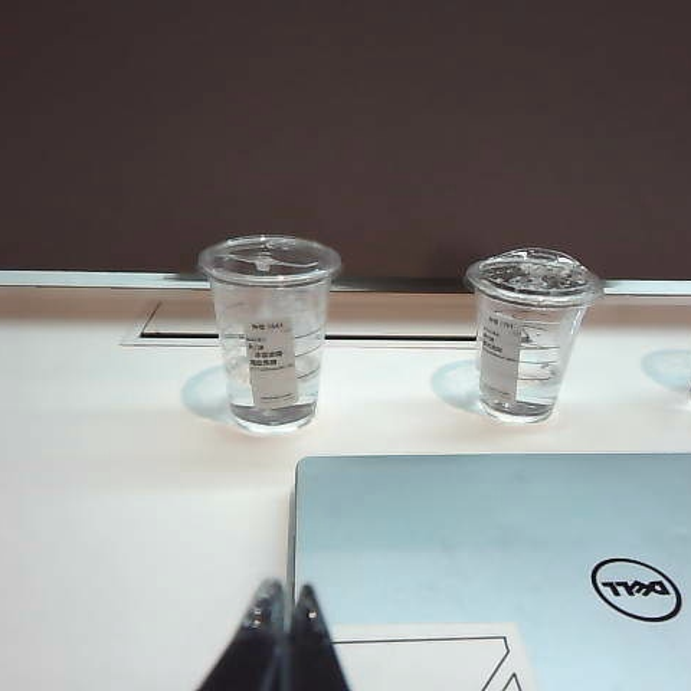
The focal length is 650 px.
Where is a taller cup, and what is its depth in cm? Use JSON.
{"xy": [269, 279], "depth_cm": 41.4}
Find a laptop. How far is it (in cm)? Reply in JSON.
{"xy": [634, 572], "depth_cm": 32.7}
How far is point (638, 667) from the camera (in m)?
0.28
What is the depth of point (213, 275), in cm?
42.0
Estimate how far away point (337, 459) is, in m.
0.41
